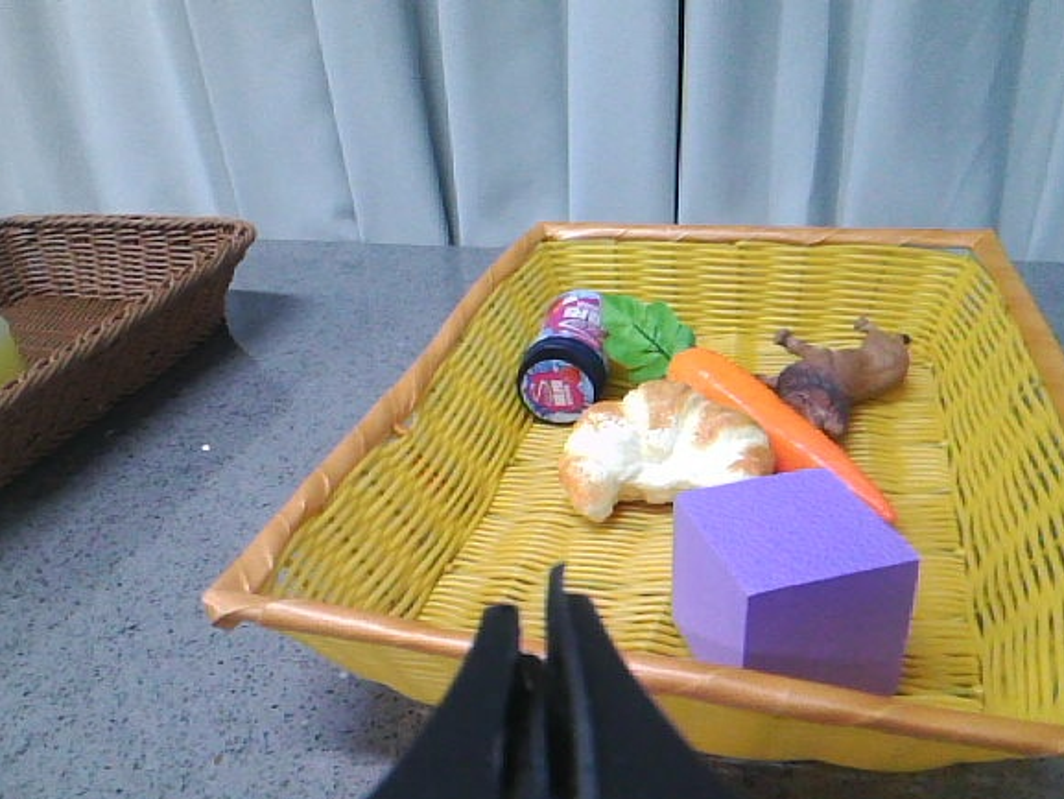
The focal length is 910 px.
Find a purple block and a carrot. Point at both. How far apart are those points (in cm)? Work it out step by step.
Purple block: at (793, 580), depth ≈ 28.5 cm
Carrot: at (707, 369), depth ≈ 46.6 cm
Gap in the image plane ≈ 7.7 cm
Depth gap = 46.6 - 28.5 = 18.1 cm
Total distance = sqrt(gap in the image plane^2 + depth gap^2) = sqrt(7.7^2 + 18.1^2) = 19.7 cm
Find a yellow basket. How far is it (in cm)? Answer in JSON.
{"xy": [432, 517], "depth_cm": 40.5}
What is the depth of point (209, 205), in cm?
85.2
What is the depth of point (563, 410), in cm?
49.2
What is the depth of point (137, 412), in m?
0.56
